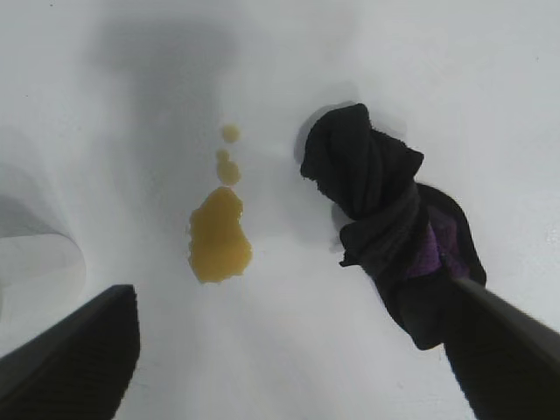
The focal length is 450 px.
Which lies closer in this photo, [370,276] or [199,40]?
[370,276]

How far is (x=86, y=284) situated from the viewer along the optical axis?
293 millimetres

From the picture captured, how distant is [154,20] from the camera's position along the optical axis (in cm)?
28.5

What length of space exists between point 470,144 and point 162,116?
182 mm

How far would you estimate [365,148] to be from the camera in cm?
21.5

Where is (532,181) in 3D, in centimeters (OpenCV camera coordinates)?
(12.8, -1.0, 23.2)

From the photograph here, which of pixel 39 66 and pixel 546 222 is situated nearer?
pixel 546 222

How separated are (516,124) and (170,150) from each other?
197 mm

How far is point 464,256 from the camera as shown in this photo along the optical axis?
22.1 centimetres

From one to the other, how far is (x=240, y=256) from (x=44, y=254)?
5.35 inches

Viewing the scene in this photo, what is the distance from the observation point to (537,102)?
23.2cm

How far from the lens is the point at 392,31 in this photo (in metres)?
0.250

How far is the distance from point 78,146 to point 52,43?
72 mm

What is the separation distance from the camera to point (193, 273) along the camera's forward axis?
27.6cm

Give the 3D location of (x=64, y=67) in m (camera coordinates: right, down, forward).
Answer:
(-0.145, -0.088, 0.300)

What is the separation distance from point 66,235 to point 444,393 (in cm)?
24.8

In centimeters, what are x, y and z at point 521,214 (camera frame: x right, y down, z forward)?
(12.3, 0.7, 23.4)

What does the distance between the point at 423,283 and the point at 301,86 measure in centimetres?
13.0

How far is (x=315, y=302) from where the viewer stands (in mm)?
259

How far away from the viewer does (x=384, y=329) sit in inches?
9.82

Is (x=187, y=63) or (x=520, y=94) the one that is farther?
(x=187, y=63)
